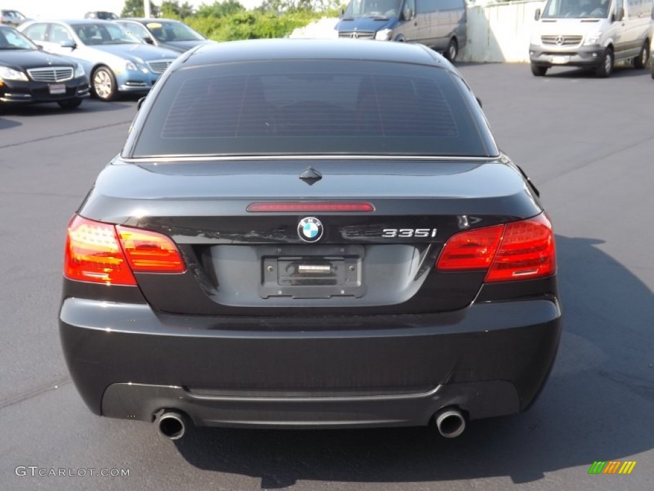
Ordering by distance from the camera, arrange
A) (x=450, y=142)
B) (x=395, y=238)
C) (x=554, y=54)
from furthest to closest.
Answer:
(x=554, y=54), (x=450, y=142), (x=395, y=238)

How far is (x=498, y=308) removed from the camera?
11.6 ft

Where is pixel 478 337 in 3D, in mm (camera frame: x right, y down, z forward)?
(554, 335, 3471)

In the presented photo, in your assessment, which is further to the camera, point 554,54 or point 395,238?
point 554,54

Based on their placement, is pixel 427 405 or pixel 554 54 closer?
pixel 427 405

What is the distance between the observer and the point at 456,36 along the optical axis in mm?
31328

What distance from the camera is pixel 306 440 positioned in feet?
13.8

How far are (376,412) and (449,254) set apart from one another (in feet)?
2.11

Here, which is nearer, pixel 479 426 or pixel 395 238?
pixel 395 238

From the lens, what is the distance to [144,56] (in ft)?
65.6

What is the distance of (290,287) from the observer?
347cm

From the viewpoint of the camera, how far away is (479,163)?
403 cm

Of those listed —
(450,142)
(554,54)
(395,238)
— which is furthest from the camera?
(554,54)

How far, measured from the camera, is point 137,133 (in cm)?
432

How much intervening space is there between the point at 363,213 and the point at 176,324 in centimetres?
79

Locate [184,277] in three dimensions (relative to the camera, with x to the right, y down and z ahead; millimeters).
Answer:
(-521, 115, 3465)

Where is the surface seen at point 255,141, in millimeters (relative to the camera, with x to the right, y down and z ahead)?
(-310, -452, 4133)

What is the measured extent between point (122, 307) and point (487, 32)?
31.4 metres

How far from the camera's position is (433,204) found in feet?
11.3

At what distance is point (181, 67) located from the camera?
4.82m

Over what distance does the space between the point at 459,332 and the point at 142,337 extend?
1156mm

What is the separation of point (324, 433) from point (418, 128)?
1.43 metres

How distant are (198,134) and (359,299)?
1217 mm
